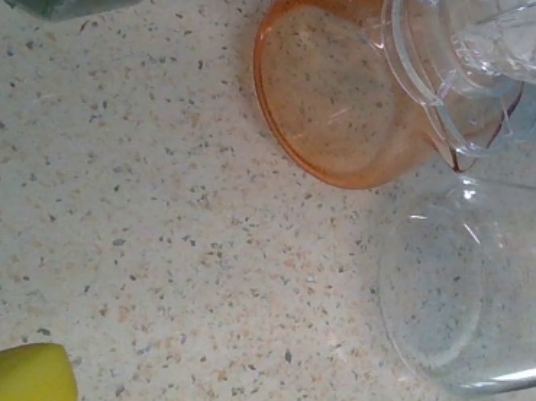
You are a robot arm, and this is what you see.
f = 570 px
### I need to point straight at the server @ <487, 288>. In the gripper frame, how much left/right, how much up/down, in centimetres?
Shift 8.5 cm right and 14.9 cm down.

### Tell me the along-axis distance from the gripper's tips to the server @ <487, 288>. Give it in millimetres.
Close to 211 mm.

